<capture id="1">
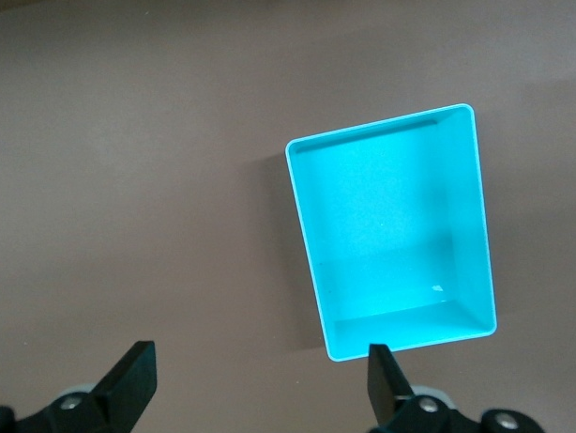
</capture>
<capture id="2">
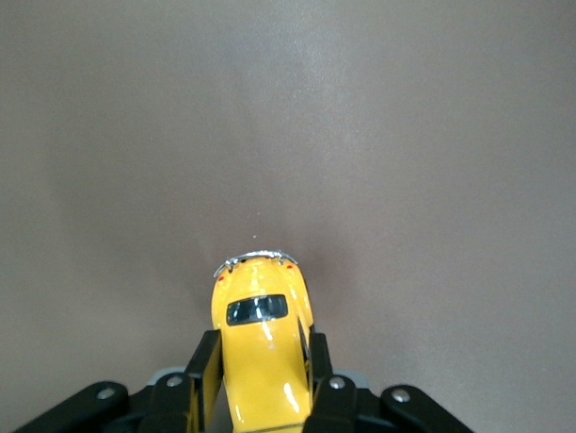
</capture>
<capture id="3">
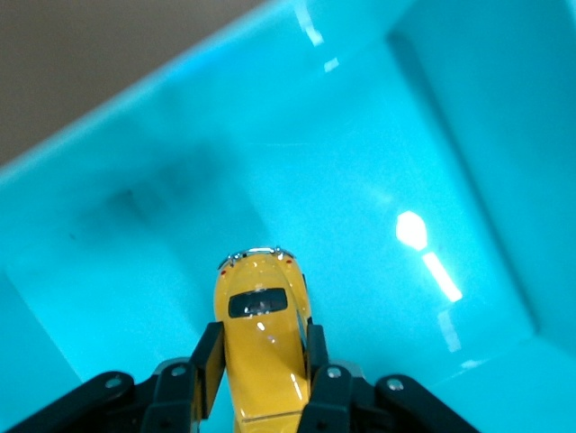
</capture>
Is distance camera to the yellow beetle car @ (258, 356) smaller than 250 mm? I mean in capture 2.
Yes
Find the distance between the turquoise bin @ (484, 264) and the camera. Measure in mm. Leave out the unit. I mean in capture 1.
484
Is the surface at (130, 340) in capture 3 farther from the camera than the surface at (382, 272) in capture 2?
Yes
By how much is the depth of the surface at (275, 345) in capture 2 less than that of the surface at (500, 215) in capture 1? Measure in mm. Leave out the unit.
421
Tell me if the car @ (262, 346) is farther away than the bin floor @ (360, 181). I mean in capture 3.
No
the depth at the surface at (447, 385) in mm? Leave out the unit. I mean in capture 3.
228
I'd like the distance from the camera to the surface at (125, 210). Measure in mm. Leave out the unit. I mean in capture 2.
189
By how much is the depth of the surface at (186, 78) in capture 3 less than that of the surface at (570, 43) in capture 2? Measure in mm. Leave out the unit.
26
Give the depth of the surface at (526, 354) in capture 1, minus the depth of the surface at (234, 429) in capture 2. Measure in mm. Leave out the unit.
461
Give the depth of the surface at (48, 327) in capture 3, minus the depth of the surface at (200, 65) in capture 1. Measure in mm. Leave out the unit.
-318
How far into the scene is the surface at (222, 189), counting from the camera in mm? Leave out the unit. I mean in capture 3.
220
